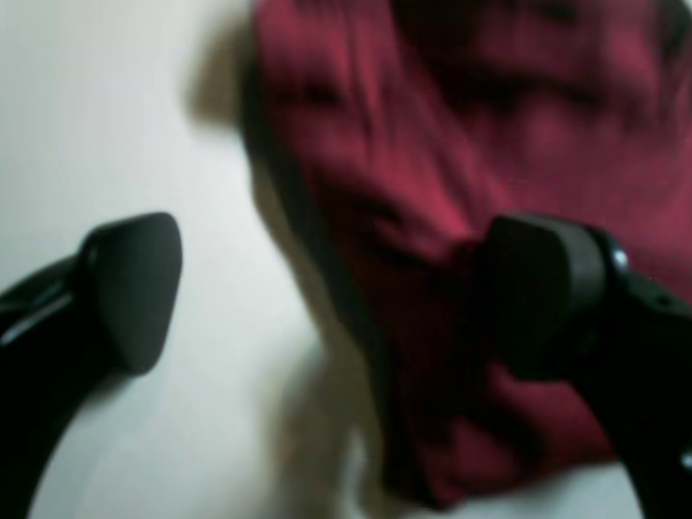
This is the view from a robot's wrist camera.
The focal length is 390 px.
From the lens, the spot at pixel column 157, row 86 is about 128 mm away.
Along the camera's viewing axis, the spot at pixel column 108, row 393 is 109 mm out.
Relative to the camera, the spot at pixel column 47, row 60 sits at a depth of 116 mm.
In the real scene, the spot at pixel column 47, row 60 and the spot at pixel column 58, row 67 are separated by 4 mm, point to point.
Seen from the camera, of the spot at pixel column 596, row 253 and the spot at pixel column 213, row 424 the further one is the spot at pixel column 213, row 424.
Measured in 3D, the distance from the spot at pixel column 99, row 198 to the spot at pixel column 108, row 393 is 57 mm.
